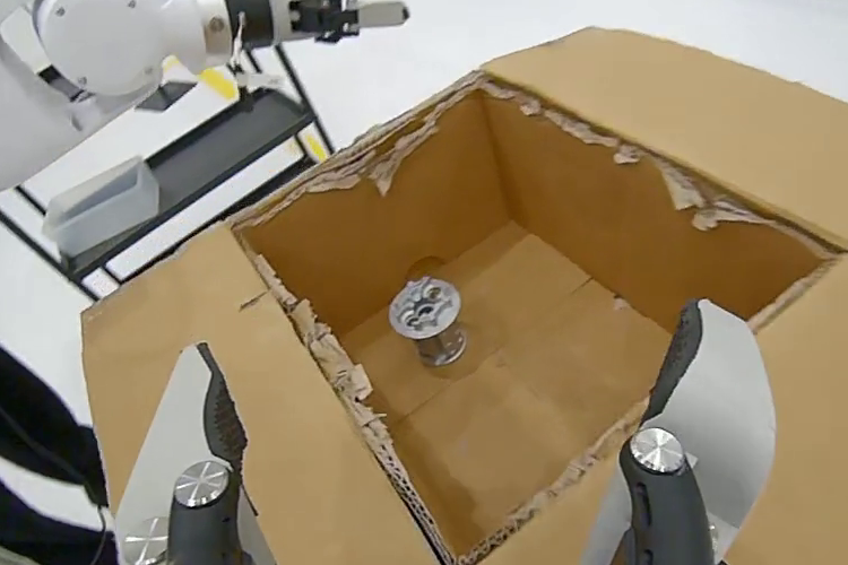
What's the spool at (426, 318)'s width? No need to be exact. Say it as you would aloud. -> Five centimetres
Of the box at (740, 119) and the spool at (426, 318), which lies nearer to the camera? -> The box
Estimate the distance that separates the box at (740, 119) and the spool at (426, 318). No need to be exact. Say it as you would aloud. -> Twenty-five centimetres
